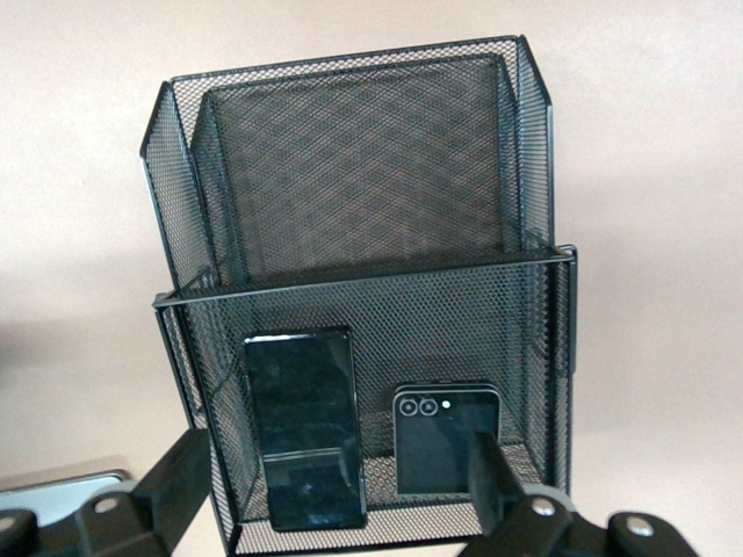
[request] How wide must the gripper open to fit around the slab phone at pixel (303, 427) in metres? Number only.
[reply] 0.072
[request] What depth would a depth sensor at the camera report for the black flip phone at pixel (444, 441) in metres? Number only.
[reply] 0.303
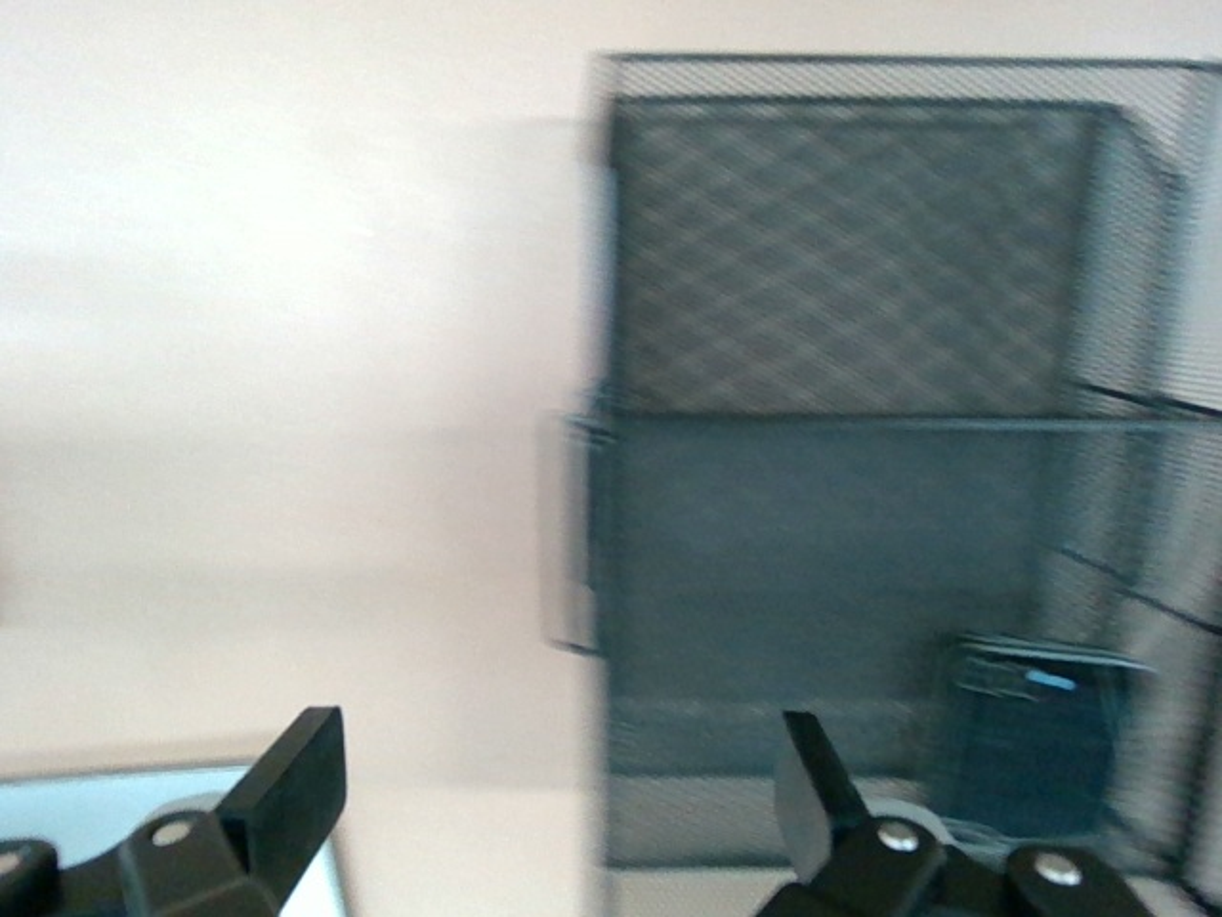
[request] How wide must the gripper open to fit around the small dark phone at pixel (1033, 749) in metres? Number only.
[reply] 0.068
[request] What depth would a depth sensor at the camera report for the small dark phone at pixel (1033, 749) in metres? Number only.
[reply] 0.273
